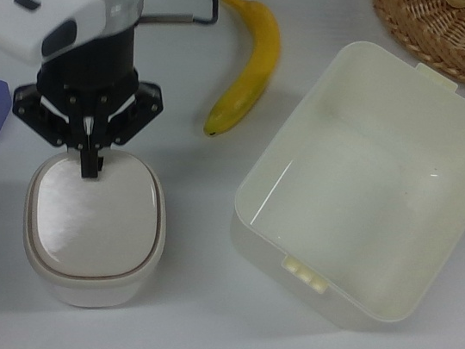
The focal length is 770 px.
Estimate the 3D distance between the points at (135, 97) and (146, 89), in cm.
1.2
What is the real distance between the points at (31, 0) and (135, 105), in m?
0.16
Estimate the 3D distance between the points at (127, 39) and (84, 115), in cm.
9.3
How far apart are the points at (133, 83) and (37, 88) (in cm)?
7.8
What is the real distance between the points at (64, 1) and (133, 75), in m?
0.12
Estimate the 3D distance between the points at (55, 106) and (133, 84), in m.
0.07
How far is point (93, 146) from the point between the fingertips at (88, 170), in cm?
4.6
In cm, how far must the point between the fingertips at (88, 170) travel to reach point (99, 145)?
4.7
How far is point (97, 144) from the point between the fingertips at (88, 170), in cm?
4.8
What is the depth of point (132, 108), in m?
0.66
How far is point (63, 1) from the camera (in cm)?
52.5
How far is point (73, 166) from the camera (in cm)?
69.2
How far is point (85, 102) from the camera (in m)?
0.64
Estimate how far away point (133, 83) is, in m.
0.63
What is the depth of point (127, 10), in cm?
55.2
